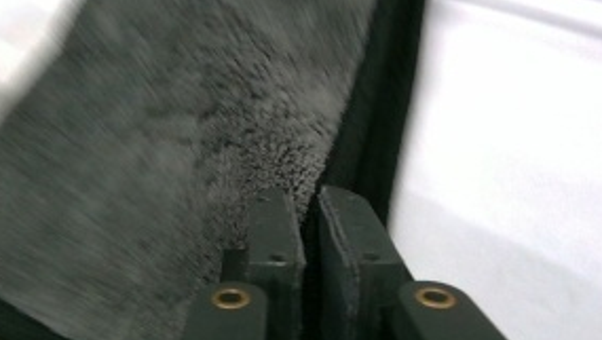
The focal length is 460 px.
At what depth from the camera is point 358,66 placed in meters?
0.171

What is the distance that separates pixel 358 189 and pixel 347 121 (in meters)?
0.027

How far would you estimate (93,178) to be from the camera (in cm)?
16.0

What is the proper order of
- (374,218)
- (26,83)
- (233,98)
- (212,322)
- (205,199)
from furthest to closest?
(26,83), (233,98), (205,199), (374,218), (212,322)

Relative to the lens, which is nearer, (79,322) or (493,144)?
(79,322)

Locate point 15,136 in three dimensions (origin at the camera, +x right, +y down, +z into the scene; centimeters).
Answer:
(-11.5, -1.4, 17.7)

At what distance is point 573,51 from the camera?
0.174 meters

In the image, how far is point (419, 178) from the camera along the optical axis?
152 millimetres

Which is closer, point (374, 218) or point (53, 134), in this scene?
point (374, 218)

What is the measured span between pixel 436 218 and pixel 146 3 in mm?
150

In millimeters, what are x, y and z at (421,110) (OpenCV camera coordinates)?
(42, -21, 168)

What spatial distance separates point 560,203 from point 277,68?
0.343 ft

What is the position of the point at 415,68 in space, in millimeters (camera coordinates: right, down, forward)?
(42, -37, 176)

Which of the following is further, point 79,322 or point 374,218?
point 79,322

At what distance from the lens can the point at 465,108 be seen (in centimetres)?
16.7

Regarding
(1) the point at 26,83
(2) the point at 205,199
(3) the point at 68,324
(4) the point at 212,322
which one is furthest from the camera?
(1) the point at 26,83

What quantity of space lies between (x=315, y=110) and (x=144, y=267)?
79 millimetres

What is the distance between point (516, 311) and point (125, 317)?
0.107 m

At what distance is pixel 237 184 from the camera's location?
149 millimetres

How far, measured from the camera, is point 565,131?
157 millimetres

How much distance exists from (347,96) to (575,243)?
83 mm

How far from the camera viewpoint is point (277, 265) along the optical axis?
78mm

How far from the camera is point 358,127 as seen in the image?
0.152 meters
